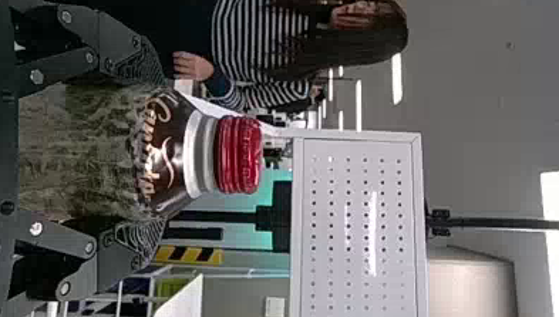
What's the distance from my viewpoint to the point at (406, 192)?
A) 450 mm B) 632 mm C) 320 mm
A)
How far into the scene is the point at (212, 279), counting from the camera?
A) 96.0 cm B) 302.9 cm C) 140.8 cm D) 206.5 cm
D)
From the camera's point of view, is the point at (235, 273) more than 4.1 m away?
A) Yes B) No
B)
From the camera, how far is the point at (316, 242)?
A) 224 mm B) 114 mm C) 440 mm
C)
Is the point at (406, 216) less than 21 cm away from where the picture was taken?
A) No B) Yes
A)
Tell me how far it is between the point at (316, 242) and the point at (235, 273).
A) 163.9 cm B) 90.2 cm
A)
